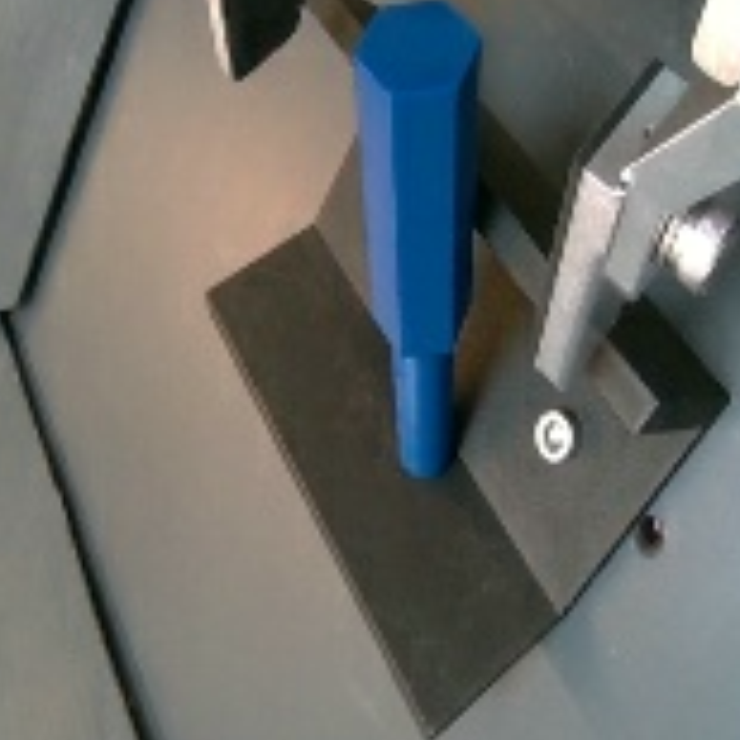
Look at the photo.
Of the two, pixel column 346, row 274 and pixel column 494, row 336, the farther is pixel column 346, row 274.
The scene depth at pixel column 269, row 74 is 27.0 cm.
Pixel column 69, row 651 lies at roughly 32.3 cm from the camera.
A straight line from pixel column 346, row 274 to pixel column 350, row 140 would be 3.5 cm long.
Seen from the camera, pixel column 317, row 723 lies at a depth of 25.2 cm.
Of pixel column 350, row 140 and pixel column 441, row 637, the camera is closer to pixel column 441, row 637.
